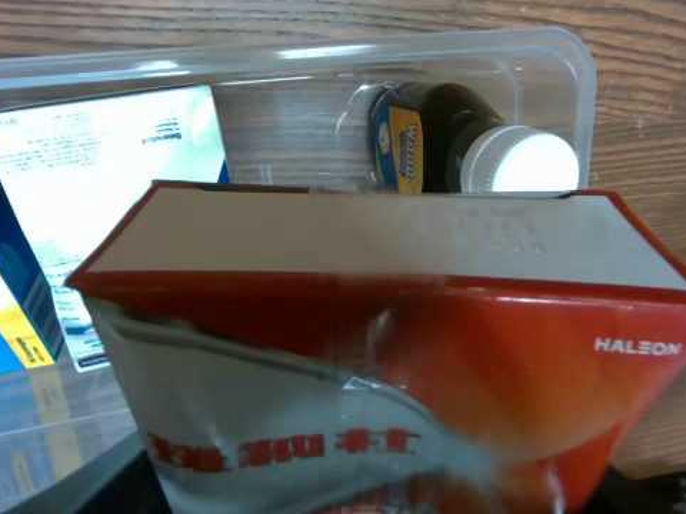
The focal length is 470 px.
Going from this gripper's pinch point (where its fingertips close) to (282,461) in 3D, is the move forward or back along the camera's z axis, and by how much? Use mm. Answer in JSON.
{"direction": "back", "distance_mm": 36}

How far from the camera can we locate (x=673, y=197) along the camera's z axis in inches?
11.37

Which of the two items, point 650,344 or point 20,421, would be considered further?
point 20,421

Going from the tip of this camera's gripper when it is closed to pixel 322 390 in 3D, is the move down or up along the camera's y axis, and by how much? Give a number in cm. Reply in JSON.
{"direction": "up", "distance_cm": 1.9}

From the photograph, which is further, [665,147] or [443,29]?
[665,147]

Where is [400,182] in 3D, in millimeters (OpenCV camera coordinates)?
(24, -31, 195)

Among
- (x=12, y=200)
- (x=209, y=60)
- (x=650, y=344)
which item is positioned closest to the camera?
(x=650, y=344)

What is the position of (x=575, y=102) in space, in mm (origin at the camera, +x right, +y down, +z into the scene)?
(128, -86, 251)

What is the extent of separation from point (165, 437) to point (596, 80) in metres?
0.28

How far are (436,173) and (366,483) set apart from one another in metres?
0.12

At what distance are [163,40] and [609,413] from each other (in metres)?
0.22

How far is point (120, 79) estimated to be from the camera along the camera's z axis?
0.20 meters

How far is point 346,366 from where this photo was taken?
51 millimetres

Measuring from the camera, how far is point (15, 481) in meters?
0.26

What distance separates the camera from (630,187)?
279 millimetres

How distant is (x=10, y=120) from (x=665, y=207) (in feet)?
1.13

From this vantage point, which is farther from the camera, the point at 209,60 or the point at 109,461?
the point at 209,60

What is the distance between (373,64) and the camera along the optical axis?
223 millimetres

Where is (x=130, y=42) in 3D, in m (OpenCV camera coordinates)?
(-0.090, -0.092, 0.199)

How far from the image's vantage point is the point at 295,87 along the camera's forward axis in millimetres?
219

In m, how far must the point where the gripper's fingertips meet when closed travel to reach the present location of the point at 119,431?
0.22

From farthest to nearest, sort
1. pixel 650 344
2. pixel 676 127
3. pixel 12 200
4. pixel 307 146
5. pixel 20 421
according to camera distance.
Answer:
pixel 676 127 → pixel 20 421 → pixel 307 146 → pixel 12 200 → pixel 650 344

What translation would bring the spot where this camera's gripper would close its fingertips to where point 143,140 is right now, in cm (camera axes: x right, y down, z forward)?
(-7.6, -7.8, 8.1)

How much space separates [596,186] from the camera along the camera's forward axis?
274mm

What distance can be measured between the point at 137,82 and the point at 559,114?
0.705ft

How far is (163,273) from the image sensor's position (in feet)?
0.16

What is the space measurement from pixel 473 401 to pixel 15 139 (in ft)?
0.58
